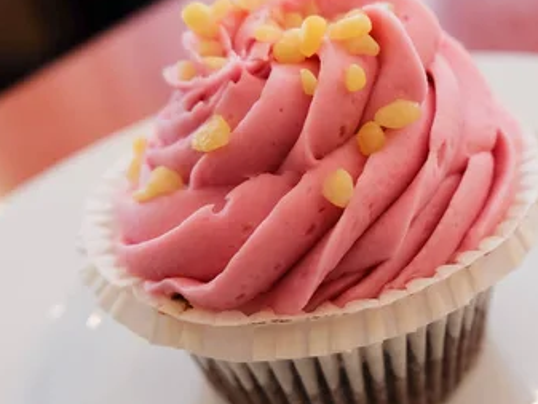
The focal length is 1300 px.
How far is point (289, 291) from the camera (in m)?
0.20
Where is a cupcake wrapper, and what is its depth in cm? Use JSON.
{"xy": [355, 382], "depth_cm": 21.3}
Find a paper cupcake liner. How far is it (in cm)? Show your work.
Pixel: (320, 321)
Edges: (106, 308), (521, 261)
Apparent size = √((521 - 106)² + (308 - 261)²) = 418 px
Physical size ≈ 6.6 cm
Distance from the camera = focal length · physical size / apparent size = 1300 · 6.6 / 418 = 20.5 cm
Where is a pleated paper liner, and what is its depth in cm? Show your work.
Pixel: (329, 340)
Edges: (118, 321), (482, 324)
Apparent size = √((482 - 118)² + (324 - 321)²) = 364 px
Physical size ≈ 5.9 cm
Distance from the camera = focal length · physical size / apparent size = 1300 · 5.9 / 364 = 21.1 cm
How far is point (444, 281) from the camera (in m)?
0.20
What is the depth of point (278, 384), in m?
0.21
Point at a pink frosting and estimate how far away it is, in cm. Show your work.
Pixel: (299, 146)
Edges: (120, 251), (490, 95)
Apparent size = √((490 - 120)² + (251 - 95)²) = 402 px
Physical size ≈ 6.2 cm
Distance from the camera = focal length · physical size / apparent size = 1300 · 6.2 / 402 = 20.0 cm
